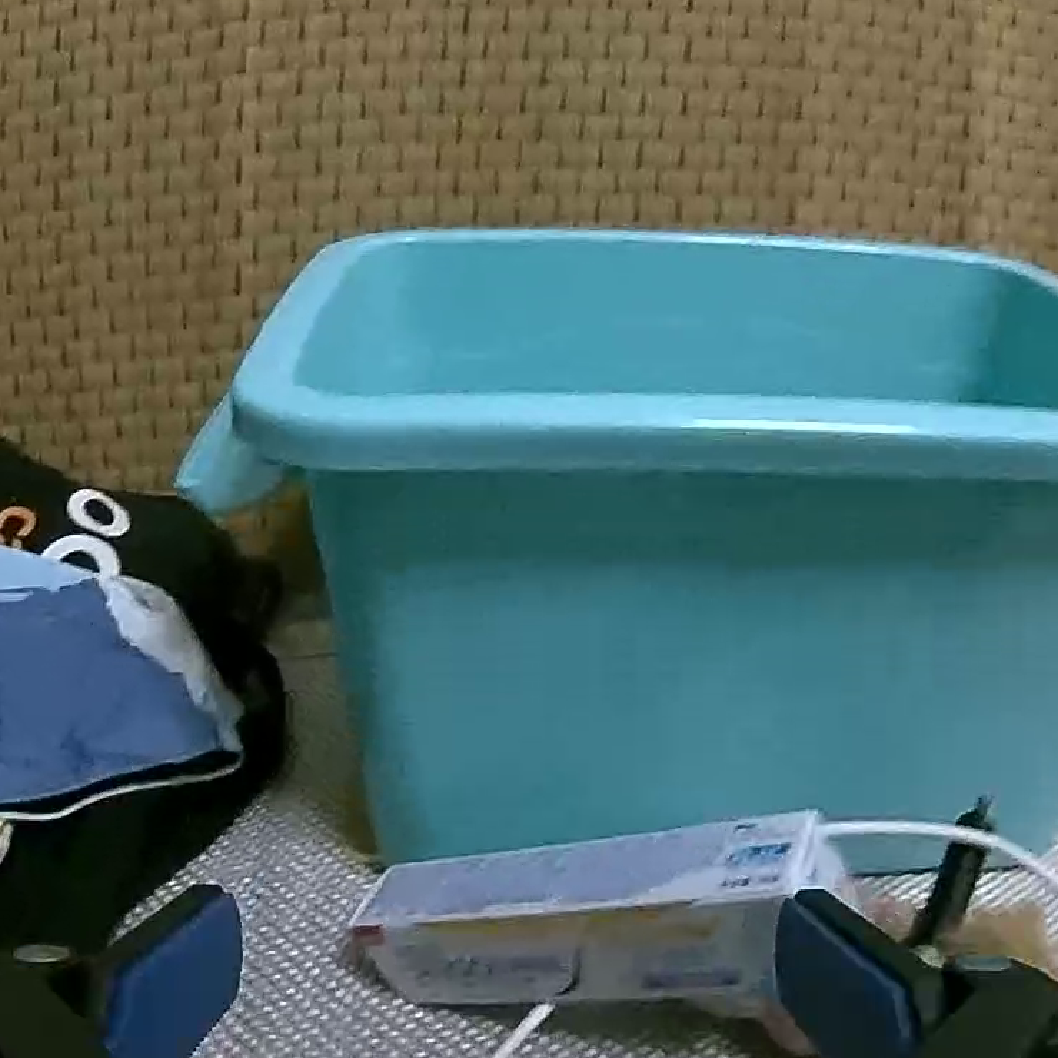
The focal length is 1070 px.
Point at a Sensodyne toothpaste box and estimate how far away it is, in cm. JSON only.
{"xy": [675, 910], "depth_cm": 21.1}
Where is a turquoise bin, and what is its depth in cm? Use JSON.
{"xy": [682, 529], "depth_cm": 22.8}
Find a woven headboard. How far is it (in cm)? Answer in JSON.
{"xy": [175, 12], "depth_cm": 38.1}
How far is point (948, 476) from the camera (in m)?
0.219
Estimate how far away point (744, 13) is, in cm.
39.7
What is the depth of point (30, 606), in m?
0.329
